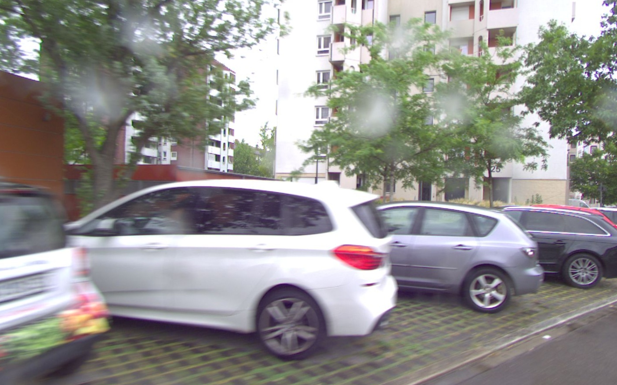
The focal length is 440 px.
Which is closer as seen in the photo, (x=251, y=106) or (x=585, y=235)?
(x=585, y=235)

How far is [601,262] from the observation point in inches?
314

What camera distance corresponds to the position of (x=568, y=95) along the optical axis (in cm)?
1648

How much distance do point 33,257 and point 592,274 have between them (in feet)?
28.6

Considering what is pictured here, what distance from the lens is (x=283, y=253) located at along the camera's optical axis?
13.3 ft

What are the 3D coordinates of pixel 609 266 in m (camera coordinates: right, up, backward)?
(5.55, -1.31, -7.93)

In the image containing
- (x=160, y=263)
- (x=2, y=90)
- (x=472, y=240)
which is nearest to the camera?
(x=160, y=263)

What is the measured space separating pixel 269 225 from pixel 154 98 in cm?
653

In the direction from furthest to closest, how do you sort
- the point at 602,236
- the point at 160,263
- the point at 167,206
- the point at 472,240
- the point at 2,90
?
the point at 2,90, the point at 602,236, the point at 472,240, the point at 167,206, the point at 160,263

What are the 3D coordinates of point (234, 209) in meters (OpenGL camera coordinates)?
(-0.72, -0.16, -4.25)

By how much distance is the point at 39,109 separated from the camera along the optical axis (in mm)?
10382

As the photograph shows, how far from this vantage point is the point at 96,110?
427 inches

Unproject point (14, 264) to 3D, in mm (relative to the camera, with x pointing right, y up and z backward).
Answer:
(-1826, -433, -2733)

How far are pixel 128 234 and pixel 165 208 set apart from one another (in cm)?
93

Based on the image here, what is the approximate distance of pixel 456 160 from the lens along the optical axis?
60.1ft

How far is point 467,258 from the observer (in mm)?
6019

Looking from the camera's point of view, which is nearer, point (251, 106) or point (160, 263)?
point (160, 263)

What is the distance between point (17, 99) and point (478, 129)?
1270 cm

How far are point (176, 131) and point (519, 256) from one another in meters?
8.25

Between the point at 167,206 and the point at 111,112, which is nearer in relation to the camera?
the point at 167,206

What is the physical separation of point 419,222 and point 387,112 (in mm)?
7919

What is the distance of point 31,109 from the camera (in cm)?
1024

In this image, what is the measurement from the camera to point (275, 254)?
4.06 meters
